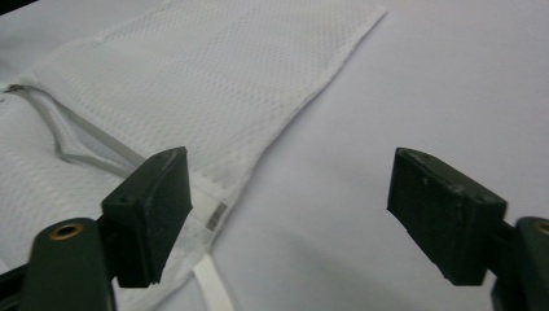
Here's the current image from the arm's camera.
If I'm looking through this camera, how far away is the bag at (214, 78), in inches? Round it.
10
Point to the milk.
no milk in view
